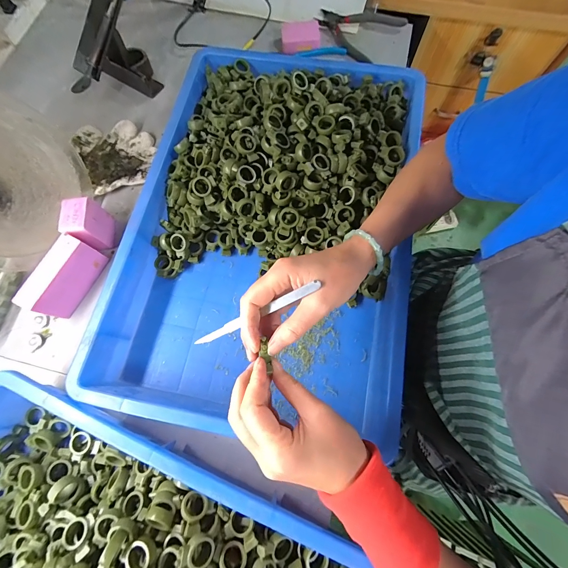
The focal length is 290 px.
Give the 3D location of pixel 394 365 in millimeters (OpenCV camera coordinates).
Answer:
(132, 96, 348)

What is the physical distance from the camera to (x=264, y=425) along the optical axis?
0.744 feet

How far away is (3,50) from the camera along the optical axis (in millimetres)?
631

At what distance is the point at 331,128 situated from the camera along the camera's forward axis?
40.5 cm

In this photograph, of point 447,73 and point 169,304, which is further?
point 447,73

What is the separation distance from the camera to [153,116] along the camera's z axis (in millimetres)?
553

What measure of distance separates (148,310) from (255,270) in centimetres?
17.1

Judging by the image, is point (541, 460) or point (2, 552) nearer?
point (541, 460)

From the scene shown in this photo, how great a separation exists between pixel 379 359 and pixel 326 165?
270mm

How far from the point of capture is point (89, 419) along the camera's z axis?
0.316 meters

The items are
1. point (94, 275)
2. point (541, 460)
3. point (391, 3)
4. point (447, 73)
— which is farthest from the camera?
point (447, 73)

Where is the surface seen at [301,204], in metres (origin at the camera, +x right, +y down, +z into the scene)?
(0.025, -0.111, 0.410)

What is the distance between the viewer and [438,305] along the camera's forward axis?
43.0cm

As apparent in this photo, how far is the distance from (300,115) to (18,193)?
17.86 inches

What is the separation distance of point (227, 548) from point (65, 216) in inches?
17.92

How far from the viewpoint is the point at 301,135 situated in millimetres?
412

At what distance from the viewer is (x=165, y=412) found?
323 millimetres

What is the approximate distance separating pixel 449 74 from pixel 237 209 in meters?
0.743

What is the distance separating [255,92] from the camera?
1.508 feet

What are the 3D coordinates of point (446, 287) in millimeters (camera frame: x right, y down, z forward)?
(245, 6, 442)

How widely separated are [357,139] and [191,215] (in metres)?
0.253

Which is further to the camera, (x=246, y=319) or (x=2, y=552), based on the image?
(x=2, y=552)

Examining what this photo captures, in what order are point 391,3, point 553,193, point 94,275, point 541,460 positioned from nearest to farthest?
point 541,460, point 553,193, point 94,275, point 391,3
